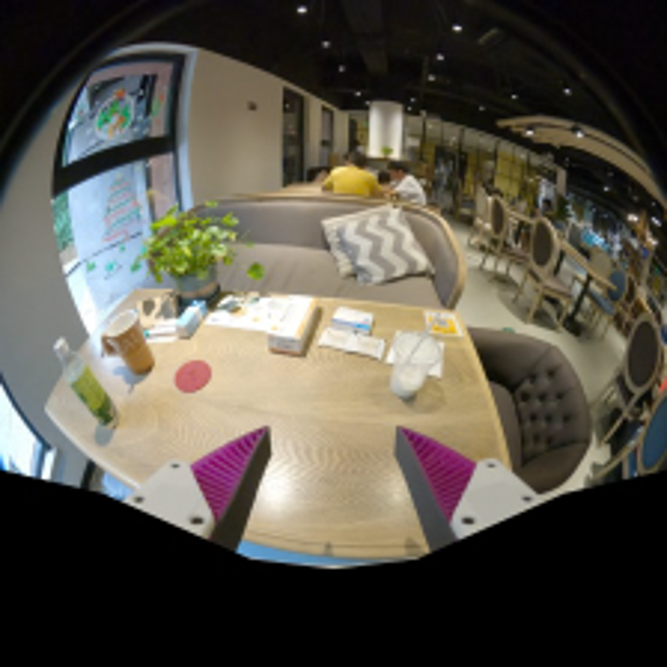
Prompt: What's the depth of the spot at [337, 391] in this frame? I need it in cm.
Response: Roughly 49.2 centimeters.

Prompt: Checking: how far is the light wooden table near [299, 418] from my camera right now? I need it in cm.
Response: Approximately 44.0 centimeters.

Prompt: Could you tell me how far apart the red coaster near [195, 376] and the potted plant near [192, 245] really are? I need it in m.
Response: Looks like 0.331 meters.

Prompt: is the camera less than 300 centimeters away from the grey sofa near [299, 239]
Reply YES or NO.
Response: YES

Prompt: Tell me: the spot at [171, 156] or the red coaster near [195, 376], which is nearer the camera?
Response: The red coaster near [195, 376] is nearer the lens.

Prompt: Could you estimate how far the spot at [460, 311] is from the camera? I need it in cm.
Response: Maybe 209.4 centimeters.

